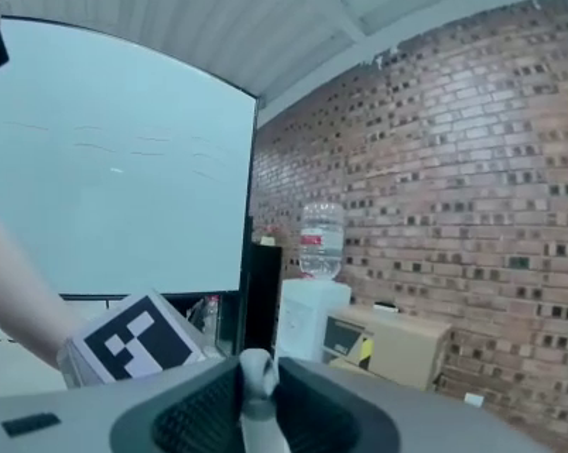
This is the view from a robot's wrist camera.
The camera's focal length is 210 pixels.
Give a pixel on the white screen, and its distance along the optical axis in cm. Return JSON.
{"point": [122, 192], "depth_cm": 55.0}
what depth is the point at (167, 150) at
I need it in cm. Return JSON.
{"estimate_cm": 65.7}
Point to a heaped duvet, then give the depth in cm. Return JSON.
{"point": null, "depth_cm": null}
